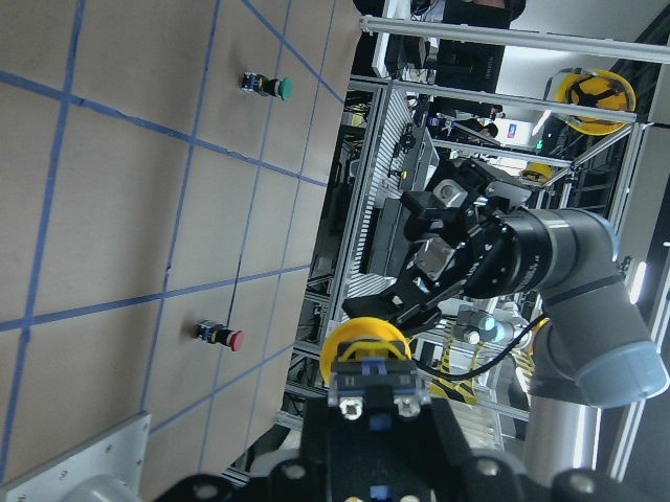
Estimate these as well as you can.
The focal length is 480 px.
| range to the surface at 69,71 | 0.493 m. |
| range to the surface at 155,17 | 0.590 m. |
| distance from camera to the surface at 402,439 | 0.138 m. |
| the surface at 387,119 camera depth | 1.849 m. |
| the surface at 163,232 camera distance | 0.709 m. |
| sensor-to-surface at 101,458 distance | 0.687 m. |
